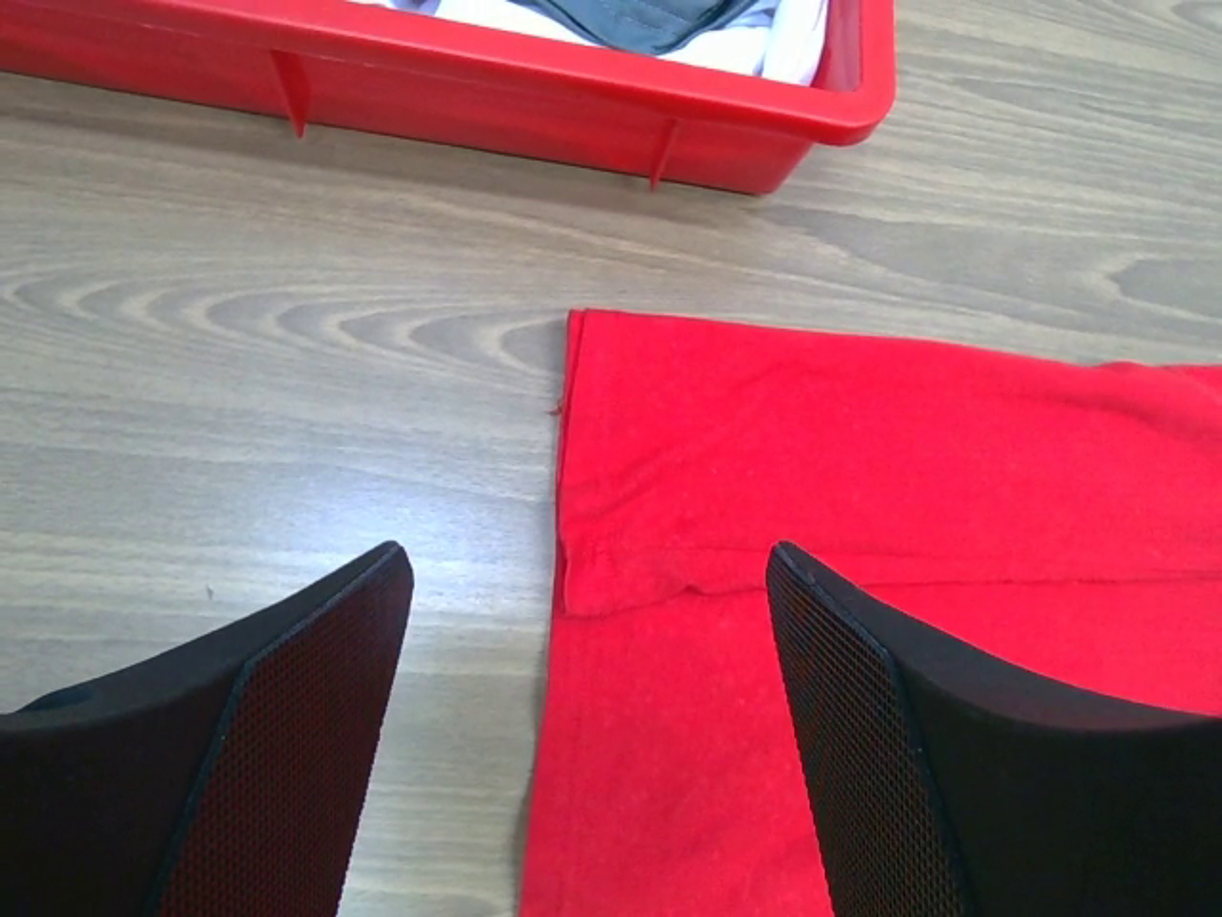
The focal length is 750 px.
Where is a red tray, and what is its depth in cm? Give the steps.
Pixel: (308, 62)
Endpoints: (163, 96), (892, 96)
Size in pixels = 892 - 163 = 729 px
Actual size ≈ 28.2 cm
Distance = focal length × actual size / size in pixels = 750 × 28.2 / 729 = 29.0 cm
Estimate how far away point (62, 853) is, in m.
0.06
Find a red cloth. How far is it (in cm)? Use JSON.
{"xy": [1020, 501], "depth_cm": 32.9}
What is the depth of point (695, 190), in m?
0.34
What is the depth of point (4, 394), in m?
0.27
